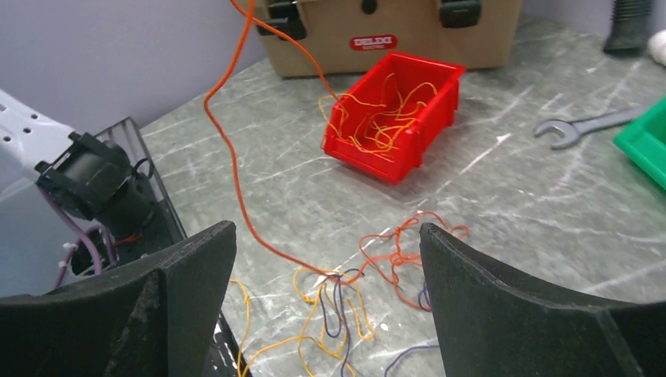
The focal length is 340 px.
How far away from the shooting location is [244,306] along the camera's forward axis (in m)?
0.388

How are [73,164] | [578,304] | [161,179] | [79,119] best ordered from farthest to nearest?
[79,119] → [161,179] → [73,164] → [578,304]

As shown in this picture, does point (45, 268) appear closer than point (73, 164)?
No

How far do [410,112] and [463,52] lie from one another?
0.131 metres

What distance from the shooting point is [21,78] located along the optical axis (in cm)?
56.0

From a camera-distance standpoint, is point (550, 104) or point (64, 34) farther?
point (64, 34)

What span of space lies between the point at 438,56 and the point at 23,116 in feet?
1.791

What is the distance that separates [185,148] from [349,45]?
33.4 cm

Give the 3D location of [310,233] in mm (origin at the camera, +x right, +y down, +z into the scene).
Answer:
(-36, 59, 430)

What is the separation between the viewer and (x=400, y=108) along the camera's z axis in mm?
526

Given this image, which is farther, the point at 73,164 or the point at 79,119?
the point at 79,119

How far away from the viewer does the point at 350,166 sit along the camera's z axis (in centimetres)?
48.8

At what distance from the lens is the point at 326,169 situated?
494 millimetres

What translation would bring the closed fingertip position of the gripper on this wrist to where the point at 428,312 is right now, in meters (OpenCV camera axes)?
(0.096, 0.107, 0.193)

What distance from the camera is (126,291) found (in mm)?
75

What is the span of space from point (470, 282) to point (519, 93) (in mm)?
504

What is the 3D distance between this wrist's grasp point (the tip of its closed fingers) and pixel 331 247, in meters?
0.269

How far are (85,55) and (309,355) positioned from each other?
0.628m

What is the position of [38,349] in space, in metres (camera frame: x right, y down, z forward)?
(-0.048, 0.026, 0.054)

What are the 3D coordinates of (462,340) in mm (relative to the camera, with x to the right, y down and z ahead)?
(36, 44, 97)

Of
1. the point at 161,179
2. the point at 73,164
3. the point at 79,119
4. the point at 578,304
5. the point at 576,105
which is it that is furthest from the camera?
the point at 79,119

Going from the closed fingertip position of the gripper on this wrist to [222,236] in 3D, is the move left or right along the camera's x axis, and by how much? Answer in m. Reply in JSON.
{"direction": "left", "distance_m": 0.039}

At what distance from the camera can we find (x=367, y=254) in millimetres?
396

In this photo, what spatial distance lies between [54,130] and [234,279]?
0.259 metres

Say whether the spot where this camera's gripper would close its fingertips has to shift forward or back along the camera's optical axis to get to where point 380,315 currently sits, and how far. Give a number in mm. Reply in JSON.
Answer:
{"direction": "forward", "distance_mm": 201}

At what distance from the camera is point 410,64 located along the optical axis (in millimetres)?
489

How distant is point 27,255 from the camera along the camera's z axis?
508 mm
